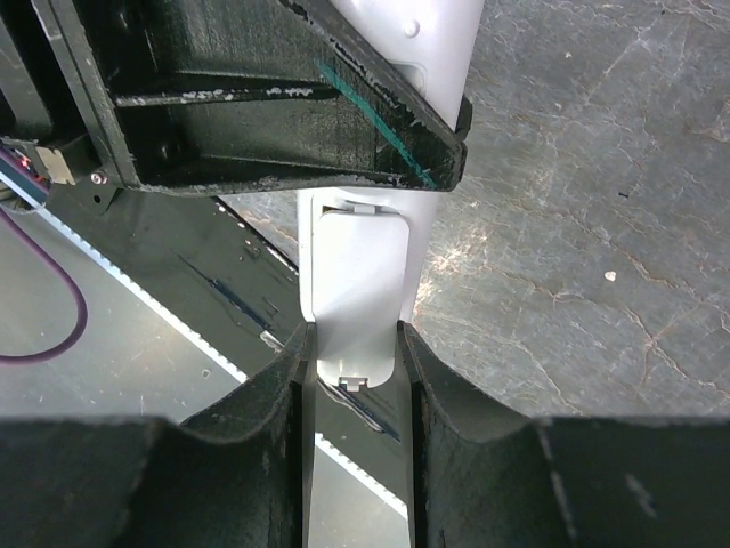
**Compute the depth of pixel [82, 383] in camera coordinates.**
0.46 meters

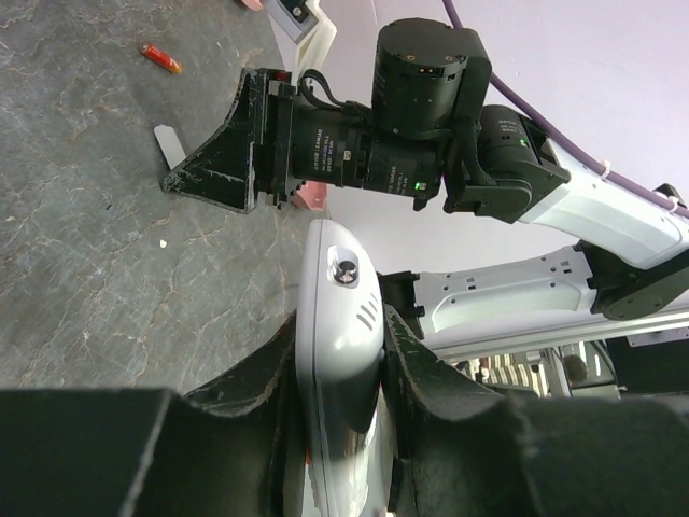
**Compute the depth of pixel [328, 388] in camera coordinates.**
0.10 meters

